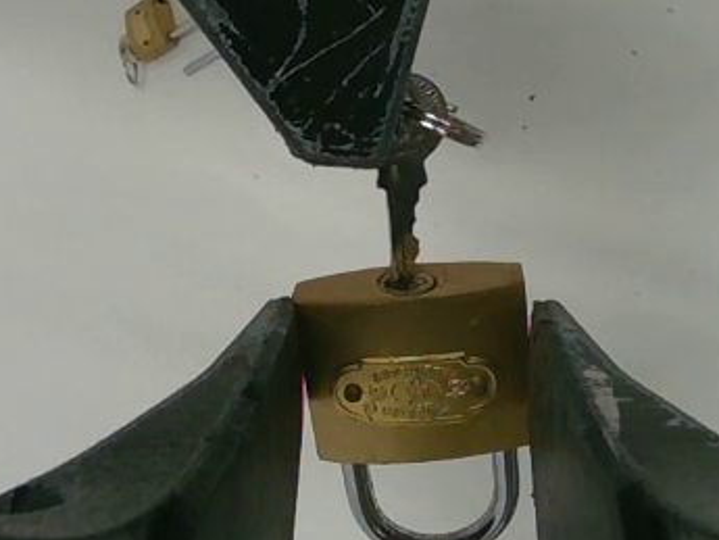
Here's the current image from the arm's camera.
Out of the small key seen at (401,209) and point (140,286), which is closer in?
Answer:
The small key seen at (401,209)
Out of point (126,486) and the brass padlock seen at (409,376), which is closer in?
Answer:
Point (126,486)
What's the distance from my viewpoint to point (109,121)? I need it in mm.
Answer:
541 mm
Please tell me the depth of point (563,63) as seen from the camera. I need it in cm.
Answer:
35.8 cm
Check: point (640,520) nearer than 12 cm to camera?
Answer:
Yes
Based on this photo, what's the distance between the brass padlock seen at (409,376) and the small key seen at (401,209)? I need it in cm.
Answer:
2.6 cm
